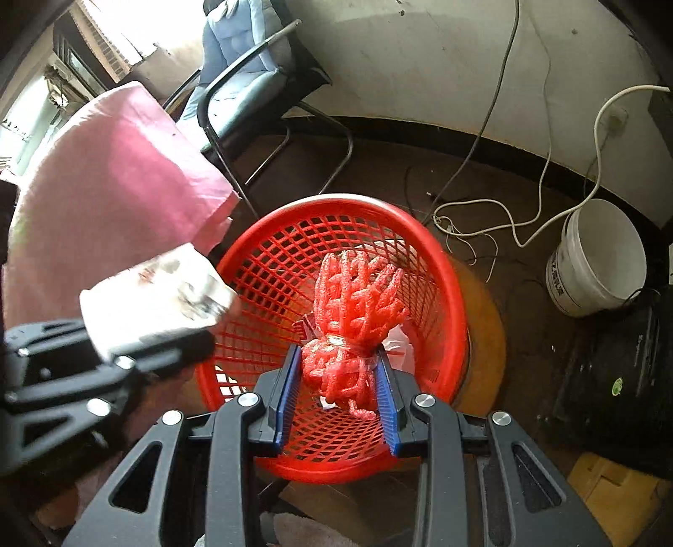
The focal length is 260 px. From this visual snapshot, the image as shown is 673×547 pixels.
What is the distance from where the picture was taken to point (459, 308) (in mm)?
123

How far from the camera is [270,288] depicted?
9.11 inches

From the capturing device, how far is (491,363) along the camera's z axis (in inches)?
9.48

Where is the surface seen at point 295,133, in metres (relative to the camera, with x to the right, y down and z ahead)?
(-0.204, -0.741, 1.090)

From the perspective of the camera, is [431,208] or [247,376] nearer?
[247,376]

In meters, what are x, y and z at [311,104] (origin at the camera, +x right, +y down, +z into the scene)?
(-0.105, -0.734, 0.853)

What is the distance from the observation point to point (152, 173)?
16.2 centimetres

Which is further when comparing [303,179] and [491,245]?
[303,179]

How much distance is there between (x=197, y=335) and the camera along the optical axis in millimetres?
103

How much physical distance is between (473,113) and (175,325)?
84.3 cm

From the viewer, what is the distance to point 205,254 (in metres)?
0.250

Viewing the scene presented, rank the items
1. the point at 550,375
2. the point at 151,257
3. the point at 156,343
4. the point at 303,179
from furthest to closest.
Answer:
the point at 303,179
the point at 550,375
the point at 151,257
the point at 156,343

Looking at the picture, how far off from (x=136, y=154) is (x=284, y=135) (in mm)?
1187

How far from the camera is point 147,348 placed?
0.273 ft

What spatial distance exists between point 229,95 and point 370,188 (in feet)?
1.908

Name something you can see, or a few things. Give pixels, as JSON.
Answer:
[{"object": "red plastic mesh basket", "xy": [437, 269]}]

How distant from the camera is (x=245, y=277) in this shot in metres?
0.216

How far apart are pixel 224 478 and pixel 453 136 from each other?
92.9 centimetres
